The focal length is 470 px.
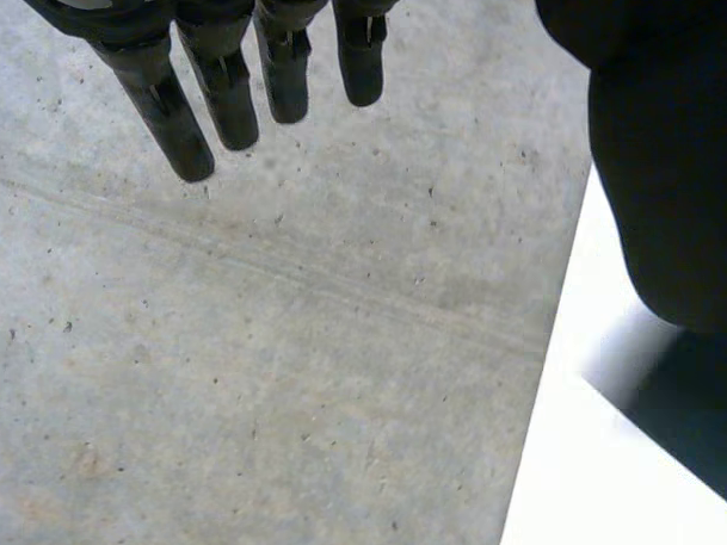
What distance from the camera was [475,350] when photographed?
0.485 metres

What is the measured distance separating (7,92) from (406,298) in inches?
21.38

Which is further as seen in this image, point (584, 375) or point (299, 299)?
point (299, 299)

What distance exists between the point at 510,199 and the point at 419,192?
10.2 centimetres

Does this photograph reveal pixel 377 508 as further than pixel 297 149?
No

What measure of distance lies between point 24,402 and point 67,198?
0.742ft

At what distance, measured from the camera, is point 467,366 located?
481mm

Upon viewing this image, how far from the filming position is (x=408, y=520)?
17.56 inches

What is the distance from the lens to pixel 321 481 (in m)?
0.457

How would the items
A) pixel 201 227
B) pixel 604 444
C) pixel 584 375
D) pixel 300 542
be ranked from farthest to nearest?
pixel 201 227 > pixel 300 542 > pixel 584 375 > pixel 604 444

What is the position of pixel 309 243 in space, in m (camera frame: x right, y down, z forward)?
(-0.059, -0.031, 0.518)

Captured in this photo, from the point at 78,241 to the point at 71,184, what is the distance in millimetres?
72

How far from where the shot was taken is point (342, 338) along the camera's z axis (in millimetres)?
492

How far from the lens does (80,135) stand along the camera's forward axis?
0.559 m

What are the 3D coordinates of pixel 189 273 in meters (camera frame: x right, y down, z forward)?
(-0.190, 0.001, 0.513)

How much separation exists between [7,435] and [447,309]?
0.467 meters

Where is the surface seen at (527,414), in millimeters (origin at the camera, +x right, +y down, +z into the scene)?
(165, 144, 468)

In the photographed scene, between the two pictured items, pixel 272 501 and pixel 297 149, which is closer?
pixel 272 501

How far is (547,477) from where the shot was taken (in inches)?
14.95

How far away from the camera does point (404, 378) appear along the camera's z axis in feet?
1.575

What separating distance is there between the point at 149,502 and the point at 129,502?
0.020 m

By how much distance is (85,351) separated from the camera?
0.494 m

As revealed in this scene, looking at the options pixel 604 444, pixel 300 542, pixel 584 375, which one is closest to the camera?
pixel 604 444
